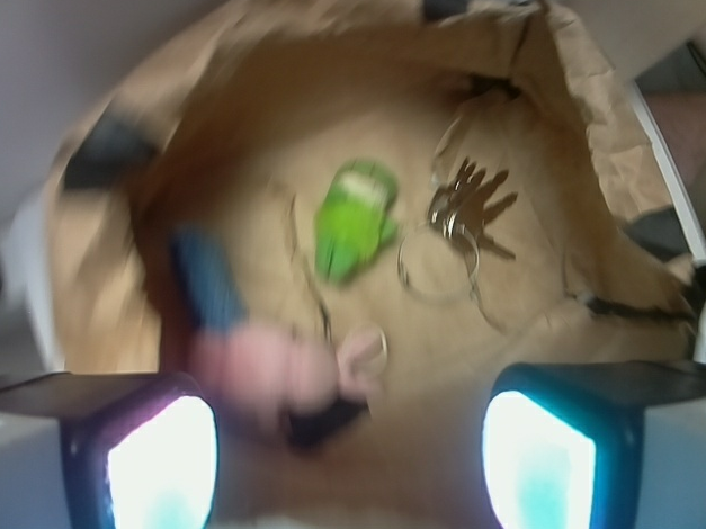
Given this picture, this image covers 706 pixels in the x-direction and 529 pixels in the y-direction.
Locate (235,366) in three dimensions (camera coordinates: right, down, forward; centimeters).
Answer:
(-5.8, 5.0, 18.0)

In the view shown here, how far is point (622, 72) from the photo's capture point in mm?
231

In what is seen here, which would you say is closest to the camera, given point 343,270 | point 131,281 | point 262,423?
point 131,281

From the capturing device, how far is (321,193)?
0.236m

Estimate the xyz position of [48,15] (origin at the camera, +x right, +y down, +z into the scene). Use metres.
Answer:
(-0.147, -0.122, 0.156)

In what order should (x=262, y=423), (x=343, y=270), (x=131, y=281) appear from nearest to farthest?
1. (x=131, y=281)
2. (x=262, y=423)
3. (x=343, y=270)

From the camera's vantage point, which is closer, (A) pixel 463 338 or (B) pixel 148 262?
(B) pixel 148 262

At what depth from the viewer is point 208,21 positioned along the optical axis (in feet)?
0.463

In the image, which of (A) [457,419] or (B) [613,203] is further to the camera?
(A) [457,419]

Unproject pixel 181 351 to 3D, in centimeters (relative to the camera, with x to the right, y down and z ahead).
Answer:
(-8.6, 4.4, 18.2)

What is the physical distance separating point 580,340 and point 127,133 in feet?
0.796

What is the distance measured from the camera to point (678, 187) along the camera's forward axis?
0.258 metres

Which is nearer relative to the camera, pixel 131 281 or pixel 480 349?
pixel 131 281

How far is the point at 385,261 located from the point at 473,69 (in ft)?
0.386

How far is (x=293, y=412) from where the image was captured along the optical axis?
186 millimetres

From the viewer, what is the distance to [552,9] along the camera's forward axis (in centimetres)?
12.8

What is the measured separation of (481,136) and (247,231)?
0.163 meters

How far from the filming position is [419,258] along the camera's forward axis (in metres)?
0.239

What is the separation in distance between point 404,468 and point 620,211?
0.580 ft

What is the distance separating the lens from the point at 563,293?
0.239 meters

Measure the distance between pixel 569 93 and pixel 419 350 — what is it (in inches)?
6.16

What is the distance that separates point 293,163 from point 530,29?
0.146 metres

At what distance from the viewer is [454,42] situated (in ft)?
0.558
